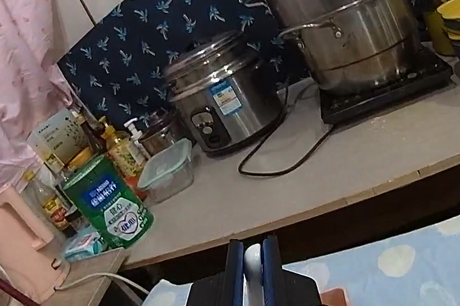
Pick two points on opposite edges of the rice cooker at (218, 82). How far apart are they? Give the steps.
Real span ≈ 25.7 cm
Opposite edges: (195, 47), (256, 138)
Apparent span = √((256 − 195)² + (138 − 47)²) = 110 px
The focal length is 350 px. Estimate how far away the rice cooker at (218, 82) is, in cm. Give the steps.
Distance = focal length × real span ÷ apparent span = 350 × 25.7 ÷ 110 = 81.8 cm
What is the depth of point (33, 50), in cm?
95.7
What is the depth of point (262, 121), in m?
0.814
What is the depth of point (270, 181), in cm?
63.2
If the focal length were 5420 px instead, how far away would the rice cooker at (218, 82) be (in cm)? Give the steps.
Distance = focal length × real span ÷ apparent span = 5420 × 25.7 ÷ 110 = 1266.3 cm
